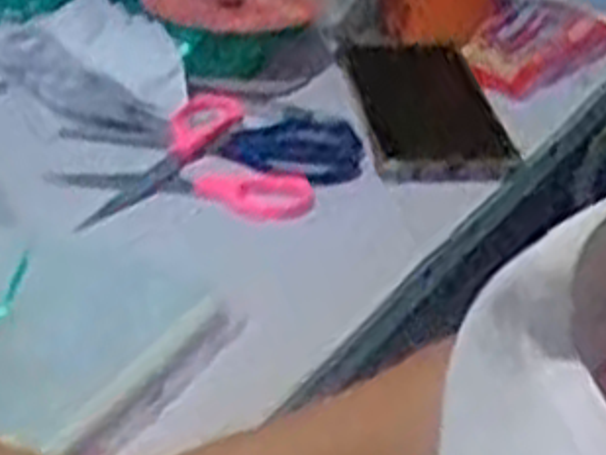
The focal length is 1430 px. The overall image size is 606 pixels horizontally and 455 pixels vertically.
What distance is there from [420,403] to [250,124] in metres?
0.331

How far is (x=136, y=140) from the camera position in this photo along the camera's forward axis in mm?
816

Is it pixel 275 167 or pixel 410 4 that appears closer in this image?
pixel 275 167

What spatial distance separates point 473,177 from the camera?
79.3 centimetres

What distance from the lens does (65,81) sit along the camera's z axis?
82.2 cm

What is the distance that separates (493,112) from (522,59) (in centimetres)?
6.2

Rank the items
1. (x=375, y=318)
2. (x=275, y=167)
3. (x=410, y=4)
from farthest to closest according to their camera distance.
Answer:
(x=410, y=4) > (x=275, y=167) > (x=375, y=318)

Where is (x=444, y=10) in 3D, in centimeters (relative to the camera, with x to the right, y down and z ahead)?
(9.1, -14.0, 92.4)

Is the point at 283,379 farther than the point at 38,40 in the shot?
No

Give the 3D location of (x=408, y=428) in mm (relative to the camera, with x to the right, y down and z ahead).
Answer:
(38, 72, 518)

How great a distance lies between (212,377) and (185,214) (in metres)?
0.140

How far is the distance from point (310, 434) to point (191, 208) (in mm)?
270

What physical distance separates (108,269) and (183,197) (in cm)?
8.7

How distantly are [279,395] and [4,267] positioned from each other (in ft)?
0.521

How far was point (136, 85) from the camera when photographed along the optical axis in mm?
853

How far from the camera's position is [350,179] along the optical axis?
0.786 meters

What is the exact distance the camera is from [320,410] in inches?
19.81

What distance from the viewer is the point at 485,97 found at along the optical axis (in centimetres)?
89.6

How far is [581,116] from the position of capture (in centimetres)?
90.0

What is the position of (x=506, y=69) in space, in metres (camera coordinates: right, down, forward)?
(0.128, -0.100, 0.911)

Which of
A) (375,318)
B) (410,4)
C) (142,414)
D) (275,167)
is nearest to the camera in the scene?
(142,414)

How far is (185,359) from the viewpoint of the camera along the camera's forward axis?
62.8cm

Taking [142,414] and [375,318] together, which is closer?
[142,414]
